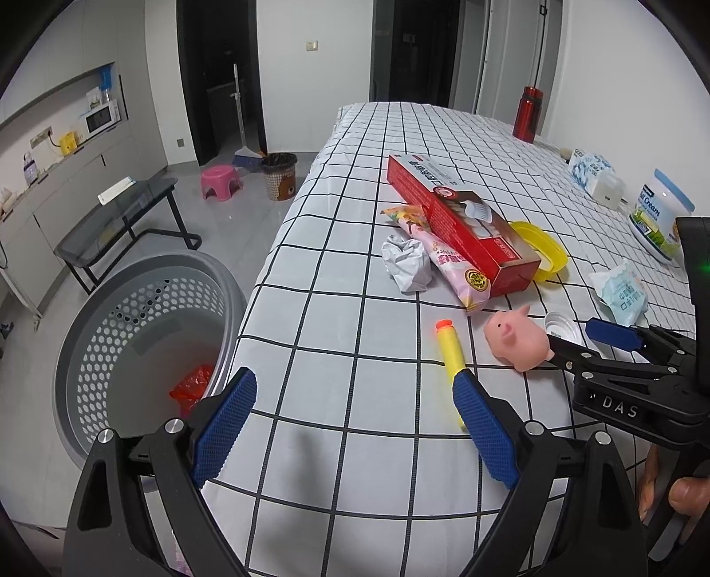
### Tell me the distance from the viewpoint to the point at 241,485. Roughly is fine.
roughly 0.11 meters

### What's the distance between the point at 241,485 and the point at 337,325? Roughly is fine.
roughly 0.12 meters

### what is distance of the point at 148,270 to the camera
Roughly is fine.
roughly 0.27 meters

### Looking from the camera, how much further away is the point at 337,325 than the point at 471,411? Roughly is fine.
roughly 0.09 meters

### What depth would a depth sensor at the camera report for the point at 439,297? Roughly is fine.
roughly 0.20 meters

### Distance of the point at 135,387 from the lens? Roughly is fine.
roughly 0.28 meters

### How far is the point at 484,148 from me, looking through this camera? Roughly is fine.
roughly 0.47 meters

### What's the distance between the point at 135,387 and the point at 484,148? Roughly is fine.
roughly 0.77 meters

